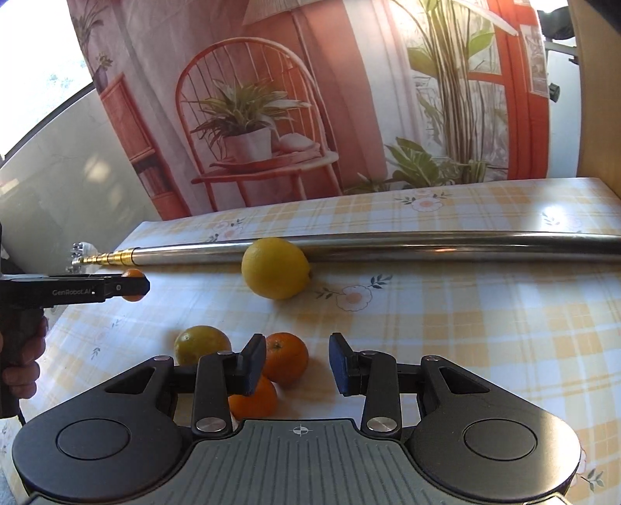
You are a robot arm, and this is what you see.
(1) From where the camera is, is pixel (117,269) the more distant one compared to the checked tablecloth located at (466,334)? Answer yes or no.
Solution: yes
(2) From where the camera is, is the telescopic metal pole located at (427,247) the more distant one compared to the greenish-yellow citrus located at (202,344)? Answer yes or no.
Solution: yes
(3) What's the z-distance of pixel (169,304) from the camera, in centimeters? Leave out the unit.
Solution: 31.9
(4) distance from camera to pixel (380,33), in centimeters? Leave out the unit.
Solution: 39.6
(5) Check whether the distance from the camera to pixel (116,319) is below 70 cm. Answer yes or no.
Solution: yes
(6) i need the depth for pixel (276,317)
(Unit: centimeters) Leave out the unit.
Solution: 25.5
